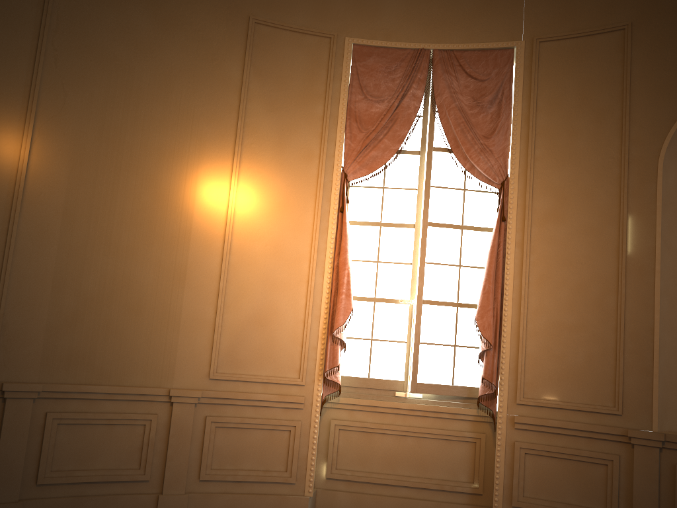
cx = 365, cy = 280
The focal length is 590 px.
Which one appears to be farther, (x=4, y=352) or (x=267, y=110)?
(x=267, y=110)

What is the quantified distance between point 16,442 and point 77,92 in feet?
7.54

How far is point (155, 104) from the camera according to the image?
425cm

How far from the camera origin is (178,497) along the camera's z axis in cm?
403

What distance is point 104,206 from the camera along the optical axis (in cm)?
402

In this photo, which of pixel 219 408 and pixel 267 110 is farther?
pixel 267 110

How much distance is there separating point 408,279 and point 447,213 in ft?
2.02

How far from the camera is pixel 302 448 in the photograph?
4.35 m

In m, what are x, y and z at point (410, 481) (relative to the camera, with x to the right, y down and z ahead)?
(0.35, 1.53, 4.50)

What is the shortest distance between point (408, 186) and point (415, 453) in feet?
6.98

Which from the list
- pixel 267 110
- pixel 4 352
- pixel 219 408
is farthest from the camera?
pixel 267 110

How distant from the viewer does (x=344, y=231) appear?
4.47 m

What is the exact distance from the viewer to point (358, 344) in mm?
4699

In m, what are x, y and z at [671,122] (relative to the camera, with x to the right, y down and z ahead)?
(2.10, -1.09, 4.03)

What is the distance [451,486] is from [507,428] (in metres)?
0.66

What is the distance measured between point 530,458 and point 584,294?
1221 millimetres

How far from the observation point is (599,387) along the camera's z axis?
4.02 meters

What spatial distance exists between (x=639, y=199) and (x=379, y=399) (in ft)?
7.85

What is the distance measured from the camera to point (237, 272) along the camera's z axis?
4.38 metres

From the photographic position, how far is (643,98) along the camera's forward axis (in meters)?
4.16

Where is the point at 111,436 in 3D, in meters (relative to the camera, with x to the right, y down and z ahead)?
(-1.71, 1.05, 3.95)

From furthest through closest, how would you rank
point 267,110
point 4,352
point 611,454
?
1. point 267,110
2. point 611,454
3. point 4,352
